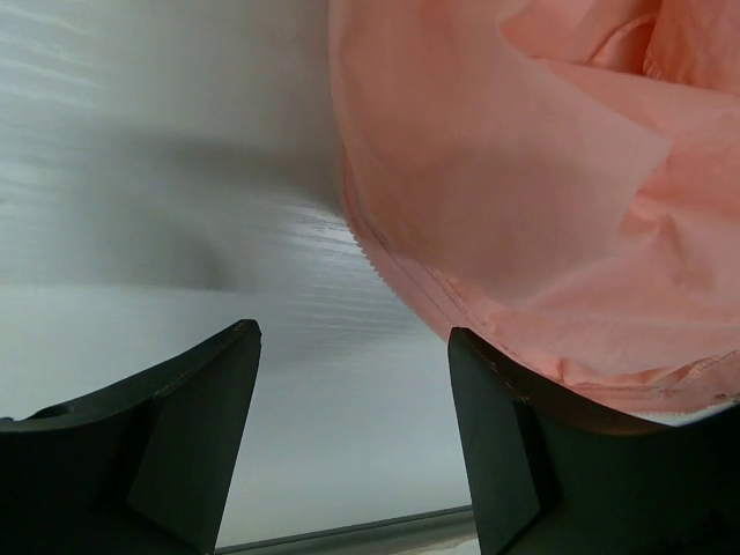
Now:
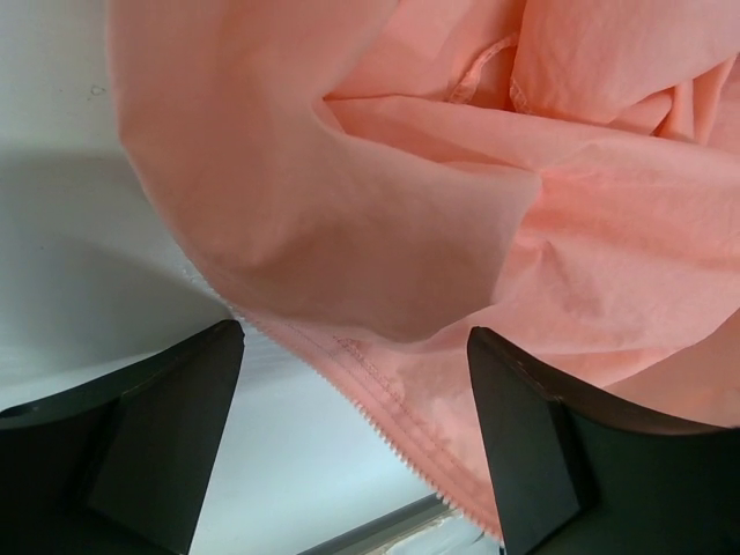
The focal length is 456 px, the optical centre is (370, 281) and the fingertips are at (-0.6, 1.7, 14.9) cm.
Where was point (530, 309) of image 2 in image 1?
[638, 279]
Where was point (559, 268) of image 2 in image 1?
[675, 241]
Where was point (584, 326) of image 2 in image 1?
[692, 300]
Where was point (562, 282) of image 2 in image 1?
[676, 256]
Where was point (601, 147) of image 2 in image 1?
[737, 117]
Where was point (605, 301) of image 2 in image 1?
[718, 277]
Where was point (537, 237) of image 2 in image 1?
[656, 209]
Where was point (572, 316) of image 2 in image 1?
[682, 290]
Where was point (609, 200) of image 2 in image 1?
[736, 176]
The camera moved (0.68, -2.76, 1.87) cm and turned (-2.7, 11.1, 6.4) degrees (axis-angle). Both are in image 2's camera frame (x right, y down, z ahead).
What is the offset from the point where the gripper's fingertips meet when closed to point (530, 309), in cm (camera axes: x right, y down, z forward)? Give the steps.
In image 1: (638, 279)
Lens distortion: small
Corrected for the turn = (638, 279) rotated by (2.7, -11.1, -6.4) degrees = (528, 236)
Disparity in y = 236 − 309 = -73 px
Pixels from centre = 236 − 281 = -45 px
Depth = (focal length × move down − pixels from centre × move ahead) / disparity = (456 × (-2.76) − (-45) × 1.87) / (-73) = (-1258.56 − (-84.15)) / (-73) = -1174.41 / (-73) = 16.1 cm
Right of the camera = (x − centre x) × depth / focal length = (530 − 370) × 16.1 / 456 = 5.6 cm
Down from the camera = (y − centre y) × depth / focal length = (309 − 281) × 16.1 / 456 = 1.0 cm
Offset = (right, down, depth) − fingertips = (5.6, 1.0, 16.1) − (-0.6, 1.7, 14.9) = (6.2, -0.7, 1.2) cm
Between the fingers? no
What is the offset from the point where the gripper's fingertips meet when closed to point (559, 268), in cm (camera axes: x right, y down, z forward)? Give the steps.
In image 1: (675, 241)
Lens distortion: small
Corrected for the turn = (675, 241) rotated by (2.7, -11.1, -6.4) degrees = (555, 198)
Disparity in y = 198 − 268 = -70 px
Pixels from centre = 198 − 281 = -83 px
Depth = (focal length × move down − pixels from centre × move ahead) / disparity = (456 × (-2.76) − (-83) × 1.87) / (-70) = (-1258.56 − (-155.21)) / (-70) = -1103.35 / (-70) = 15.8 cm
Right of the camera = (x − centre x) × depth / focal length = (559 − 370) × 15.8 / 456 = 6.5 cm
Down from the camera = (y − centre y) × depth / focal length = (268 − 281) × 15.8 / 456 = -0.5 cm
Offset = (right, down, depth) − fingertips = (6.5, -0.5, 15.8) − (-0.6, 1.7, 14.9) = (7.1, -2.2, 0.9) cm
Between the fingers? no
